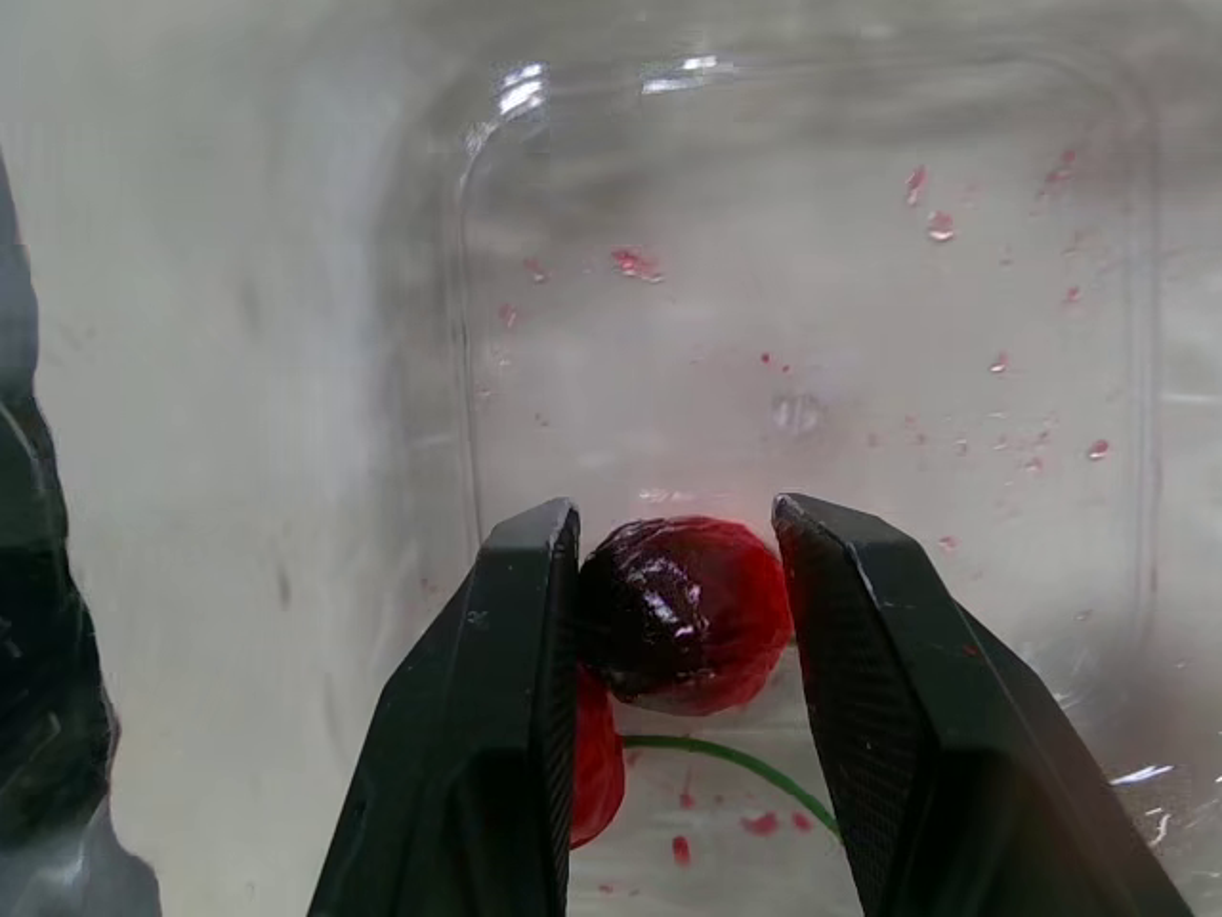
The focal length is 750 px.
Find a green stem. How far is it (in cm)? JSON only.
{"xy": [676, 744], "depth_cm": 11.7}
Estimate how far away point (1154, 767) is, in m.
0.116
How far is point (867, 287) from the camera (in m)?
0.111
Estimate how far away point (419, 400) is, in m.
0.112
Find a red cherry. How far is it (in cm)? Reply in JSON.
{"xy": [684, 625], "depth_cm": 9.1}
